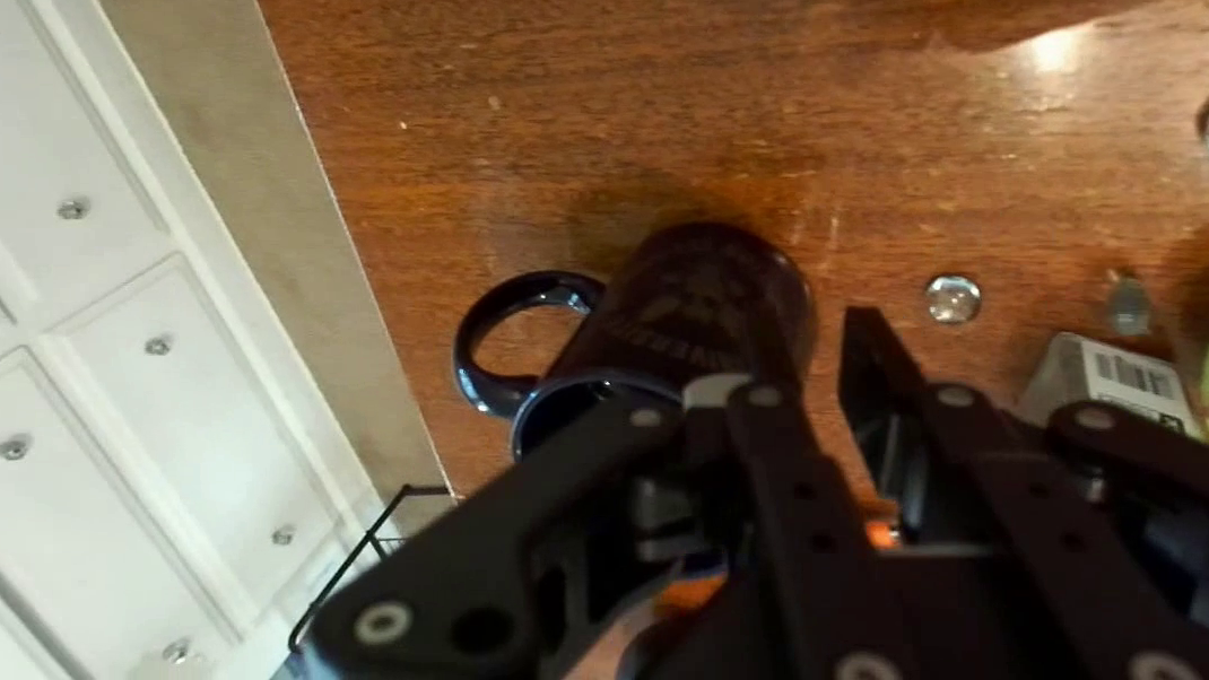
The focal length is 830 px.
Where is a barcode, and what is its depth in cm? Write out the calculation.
Location: (1119, 371)
Opposite edges: (1096, 362), (1171, 387)
Apparent size = √((1171 − 1096)² + (387 − 362)²) = 79 px
Physical size ≈ 2.4 cm
Distance = focal length × physical size / apparent size = 830 × 2.4 / 79 = 25.2 cm
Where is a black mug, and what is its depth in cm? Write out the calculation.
Location: (707, 288)
Opposite edges: (457, 382), (805, 282)
Apparent size = √((805 − 457)² + (382 − 282)²) = 362 px
Physical size ≈ 12.5 cm
Distance = focal length × physical size / apparent size = 830 × 12.5 / 362 = 28.7 cm
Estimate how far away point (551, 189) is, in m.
0.320
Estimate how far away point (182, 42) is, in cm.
133.7
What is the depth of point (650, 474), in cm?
11.3
